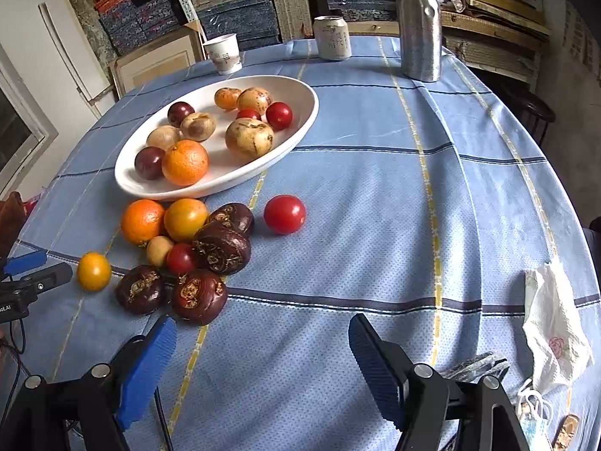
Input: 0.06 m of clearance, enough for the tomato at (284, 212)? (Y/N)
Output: Y
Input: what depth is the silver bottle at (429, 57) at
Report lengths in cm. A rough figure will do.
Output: 26 cm
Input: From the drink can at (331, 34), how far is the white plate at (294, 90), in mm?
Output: 207 mm
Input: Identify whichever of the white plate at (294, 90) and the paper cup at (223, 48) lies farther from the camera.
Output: The paper cup
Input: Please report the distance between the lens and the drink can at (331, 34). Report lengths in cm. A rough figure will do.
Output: 35 cm
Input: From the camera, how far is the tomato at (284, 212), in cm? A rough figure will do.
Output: 19 cm
